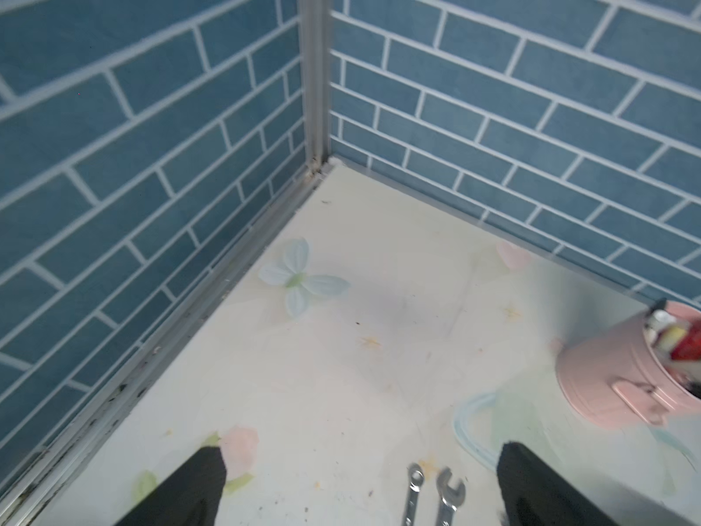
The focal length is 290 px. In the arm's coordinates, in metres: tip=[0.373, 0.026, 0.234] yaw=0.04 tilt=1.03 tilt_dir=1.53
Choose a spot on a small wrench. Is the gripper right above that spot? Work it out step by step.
Small wrench: pixel (452, 497)
Where the gripper would land: (330, 463)
Gap right in the picture ≈ 0.120 m
Gap up in the picture ≈ -0.027 m
Picture right, in the arm's axes = (cos(yaw), sin(yaw)) = (cos(0.04), sin(0.04)) = (0.999, 0.040)
Picture up, in the arm's axes = (-sin(yaw), cos(yaw)) = (-0.040, 0.999)
Move = gap right · picture right + gap up · picture up = 0.120 · (0.999, 0.040) + (-0.027) · (-0.040, 0.999) = (0.121, -0.022) m
Target = tip + move = (0.373, 0.026) + (0.121, -0.022) = (0.494, 0.004) m
Distance to move = √(0.121² + (-0.022)²) = 0.123 m
Lined up (within 0.02 m)? 0.123 ≥ 0.02, so no
